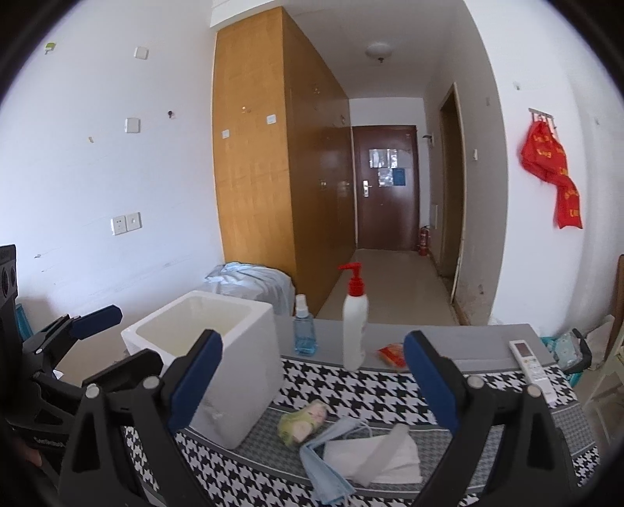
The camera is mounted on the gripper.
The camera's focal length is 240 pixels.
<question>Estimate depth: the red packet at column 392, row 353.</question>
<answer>0.411m</answer>
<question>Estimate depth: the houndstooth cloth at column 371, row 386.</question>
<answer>0.363m</answer>
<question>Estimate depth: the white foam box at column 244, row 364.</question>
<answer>0.277m</answer>
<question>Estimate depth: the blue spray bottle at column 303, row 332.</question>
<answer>0.448m</answer>
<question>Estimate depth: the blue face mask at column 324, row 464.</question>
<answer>0.203m</answer>
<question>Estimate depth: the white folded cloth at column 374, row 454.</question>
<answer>0.226m</answer>
